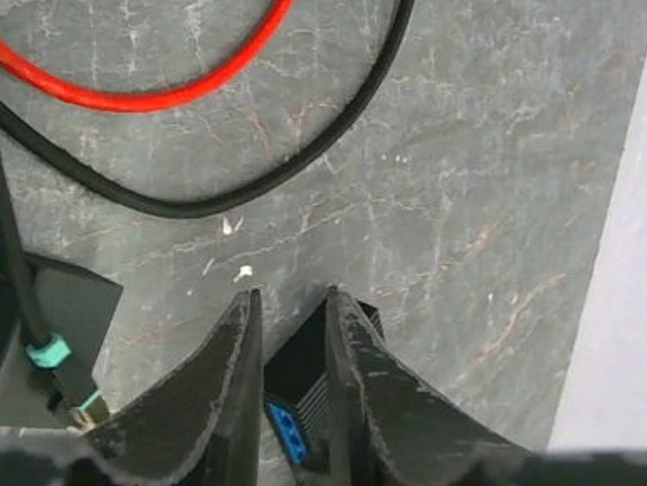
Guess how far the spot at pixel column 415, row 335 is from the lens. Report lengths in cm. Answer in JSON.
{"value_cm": 45.6}
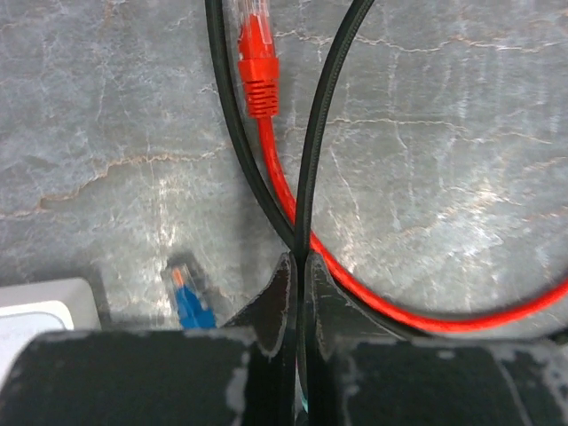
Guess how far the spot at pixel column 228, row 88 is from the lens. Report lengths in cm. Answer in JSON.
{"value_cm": 14.9}
